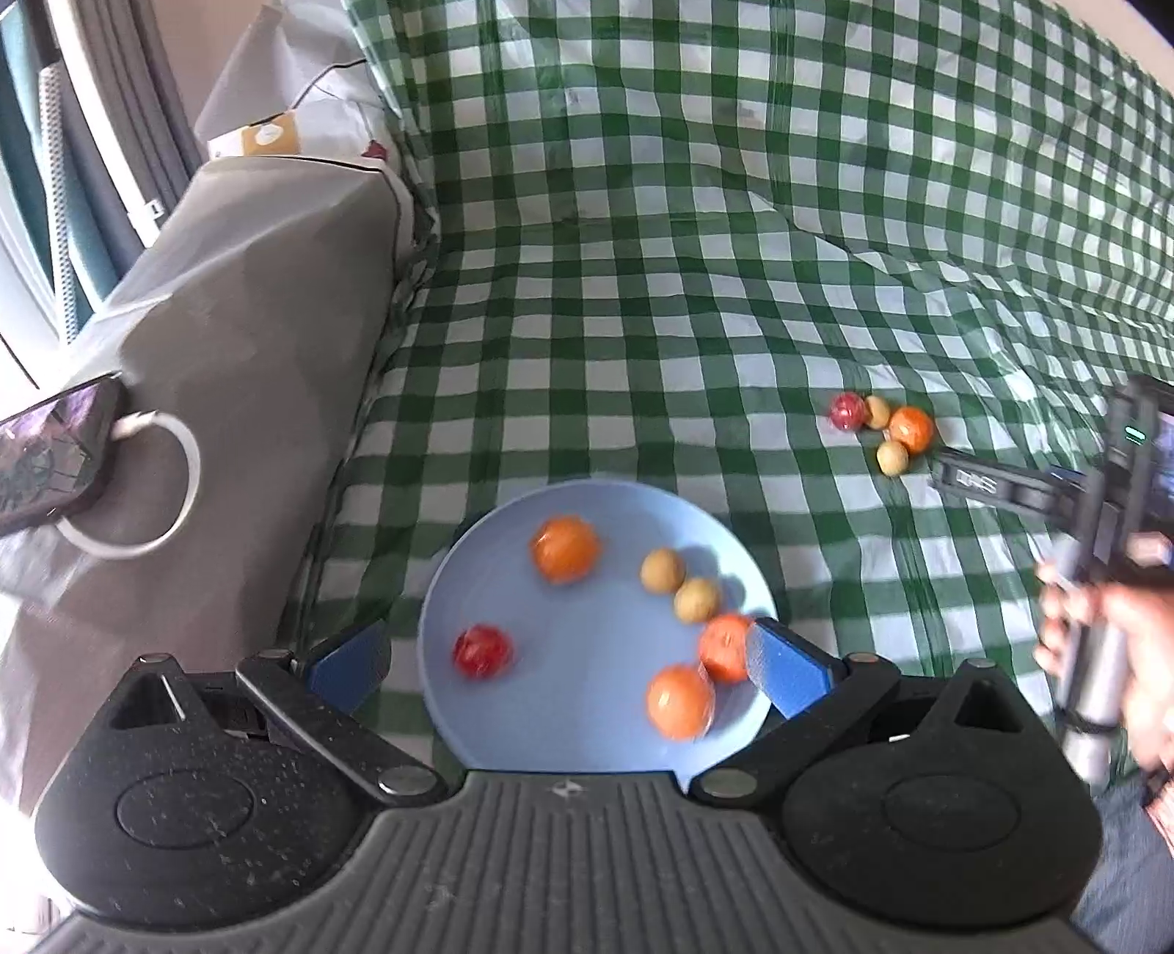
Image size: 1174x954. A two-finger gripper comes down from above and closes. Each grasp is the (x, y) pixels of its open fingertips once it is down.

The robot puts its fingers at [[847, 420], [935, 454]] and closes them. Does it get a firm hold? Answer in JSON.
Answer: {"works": false, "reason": "finger_hits_object"}

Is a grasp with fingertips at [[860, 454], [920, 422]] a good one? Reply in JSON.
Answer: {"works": true}

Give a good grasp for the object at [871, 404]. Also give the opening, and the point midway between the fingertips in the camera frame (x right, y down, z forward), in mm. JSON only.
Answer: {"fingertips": [[894, 402], [929, 477]], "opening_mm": 77, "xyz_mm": [271, -41, 375]}

